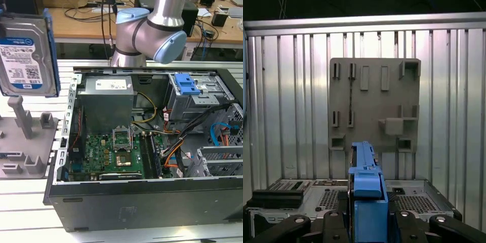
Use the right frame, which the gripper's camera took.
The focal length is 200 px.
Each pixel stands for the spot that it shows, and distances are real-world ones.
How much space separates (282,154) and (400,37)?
1.311 feet

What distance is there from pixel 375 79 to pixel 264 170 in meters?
0.352

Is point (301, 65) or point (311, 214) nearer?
point (311, 214)

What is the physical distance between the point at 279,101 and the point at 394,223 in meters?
0.443

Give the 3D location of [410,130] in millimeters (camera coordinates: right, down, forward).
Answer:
(106, 21, 475)

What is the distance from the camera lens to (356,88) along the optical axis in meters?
0.468

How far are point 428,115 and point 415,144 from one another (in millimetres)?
76

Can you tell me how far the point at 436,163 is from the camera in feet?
1.592

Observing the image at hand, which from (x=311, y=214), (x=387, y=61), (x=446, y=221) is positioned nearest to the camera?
(x=446, y=221)

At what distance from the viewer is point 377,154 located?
476 millimetres

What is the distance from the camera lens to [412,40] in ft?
1.569

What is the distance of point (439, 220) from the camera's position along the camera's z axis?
11.0cm

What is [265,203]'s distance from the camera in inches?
13.00

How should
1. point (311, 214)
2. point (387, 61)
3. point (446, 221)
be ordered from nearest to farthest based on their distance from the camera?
point (446, 221)
point (311, 214)
point (387, 61)

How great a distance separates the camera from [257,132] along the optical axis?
1.581 feet

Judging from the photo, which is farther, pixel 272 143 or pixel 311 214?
pixel 272 143

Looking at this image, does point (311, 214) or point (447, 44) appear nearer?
point (311, 214)

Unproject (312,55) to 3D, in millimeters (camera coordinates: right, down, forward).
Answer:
(-125, -159, 477)

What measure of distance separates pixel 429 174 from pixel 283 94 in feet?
1.308

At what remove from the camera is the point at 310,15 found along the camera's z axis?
128.3 centimetres

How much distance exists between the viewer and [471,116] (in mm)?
482

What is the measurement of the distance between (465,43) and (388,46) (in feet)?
0.588

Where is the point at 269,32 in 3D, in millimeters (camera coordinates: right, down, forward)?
(-228, -214, 469)
